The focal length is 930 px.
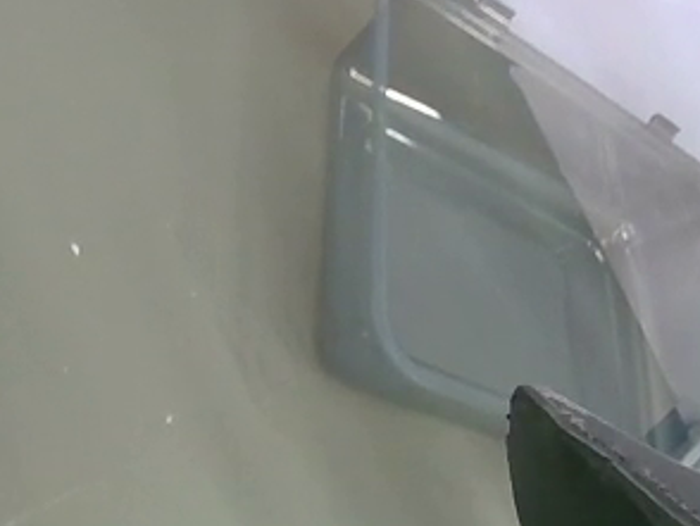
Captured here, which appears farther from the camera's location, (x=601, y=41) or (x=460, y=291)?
(x=601, y=41)

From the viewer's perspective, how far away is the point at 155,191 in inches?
21.94

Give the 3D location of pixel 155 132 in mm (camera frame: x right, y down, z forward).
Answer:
(-122, -82, 575)

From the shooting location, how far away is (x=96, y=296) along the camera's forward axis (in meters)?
0.502

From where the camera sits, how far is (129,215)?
0.538m

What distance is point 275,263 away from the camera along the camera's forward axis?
1.981 feet

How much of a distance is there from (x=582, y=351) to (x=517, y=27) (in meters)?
0.336

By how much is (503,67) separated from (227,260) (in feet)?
0.941

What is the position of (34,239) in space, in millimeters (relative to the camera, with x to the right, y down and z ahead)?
(-171, -13, 488)

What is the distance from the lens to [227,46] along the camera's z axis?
0.648m

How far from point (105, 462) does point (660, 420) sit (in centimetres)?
54.9

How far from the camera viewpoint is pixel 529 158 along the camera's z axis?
32.69 inches

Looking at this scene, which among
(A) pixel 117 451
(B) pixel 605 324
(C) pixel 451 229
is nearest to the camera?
(A) pixel 117 451

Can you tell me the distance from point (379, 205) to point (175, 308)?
0.644ft

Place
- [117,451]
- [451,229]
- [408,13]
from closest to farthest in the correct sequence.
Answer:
1. [117,451]
2. [408,13]
3. [451,229]

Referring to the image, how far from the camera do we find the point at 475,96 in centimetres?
75.9

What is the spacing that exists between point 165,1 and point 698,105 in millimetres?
494

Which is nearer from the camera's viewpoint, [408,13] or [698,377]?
[408,13]

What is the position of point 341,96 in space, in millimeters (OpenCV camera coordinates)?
(-8, -124, 706)

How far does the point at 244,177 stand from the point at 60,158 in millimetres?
134

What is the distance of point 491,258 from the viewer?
766mm

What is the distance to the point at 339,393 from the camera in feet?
1.970

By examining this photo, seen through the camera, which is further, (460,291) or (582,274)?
(582,274)
